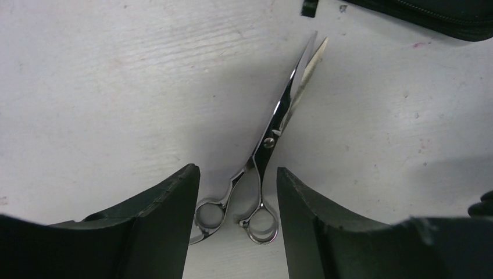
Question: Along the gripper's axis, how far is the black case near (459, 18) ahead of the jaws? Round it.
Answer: 6 cm

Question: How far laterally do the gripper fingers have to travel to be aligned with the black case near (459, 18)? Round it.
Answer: 12 cm right

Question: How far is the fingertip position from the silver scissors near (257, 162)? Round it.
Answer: 3 cm

